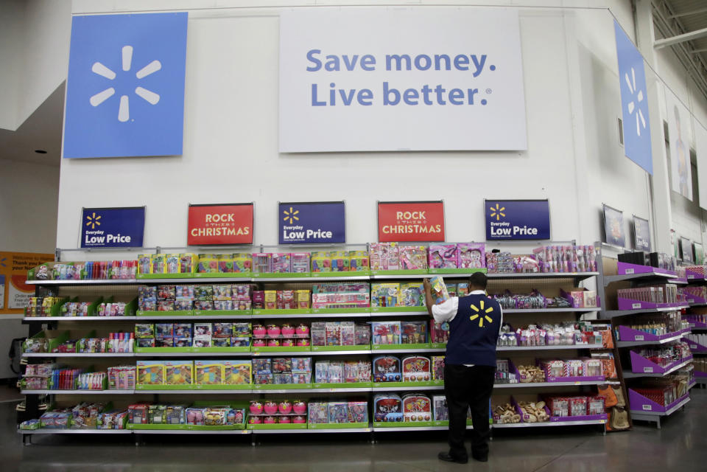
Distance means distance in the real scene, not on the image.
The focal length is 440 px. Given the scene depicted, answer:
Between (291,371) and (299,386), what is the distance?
18 cm

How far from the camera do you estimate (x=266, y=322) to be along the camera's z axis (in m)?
5.24

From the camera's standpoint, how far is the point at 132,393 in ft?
15.8

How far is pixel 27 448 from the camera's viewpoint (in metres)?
4.73

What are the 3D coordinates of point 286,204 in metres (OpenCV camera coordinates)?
(-0.84, -0.39, 5.45)

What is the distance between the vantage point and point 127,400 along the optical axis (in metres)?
5.23

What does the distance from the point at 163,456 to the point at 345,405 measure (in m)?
1.88

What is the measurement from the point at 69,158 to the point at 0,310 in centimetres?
550

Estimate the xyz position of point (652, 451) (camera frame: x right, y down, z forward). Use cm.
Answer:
(294, 212, 432)

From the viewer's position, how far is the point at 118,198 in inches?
222

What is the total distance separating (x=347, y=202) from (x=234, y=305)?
1835 mm

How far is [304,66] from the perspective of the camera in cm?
565

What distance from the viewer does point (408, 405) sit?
4.67 m

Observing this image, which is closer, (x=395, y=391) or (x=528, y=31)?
(x=395, y=391)

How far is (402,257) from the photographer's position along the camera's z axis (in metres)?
4.96

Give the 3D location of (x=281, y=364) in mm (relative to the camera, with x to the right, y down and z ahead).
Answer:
(-775, 1388, 4750)

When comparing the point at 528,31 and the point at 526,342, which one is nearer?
the point at 526,342

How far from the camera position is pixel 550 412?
481cm

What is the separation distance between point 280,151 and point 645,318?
5.21 meters

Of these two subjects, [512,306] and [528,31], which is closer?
[512,306]

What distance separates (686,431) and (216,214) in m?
6.06
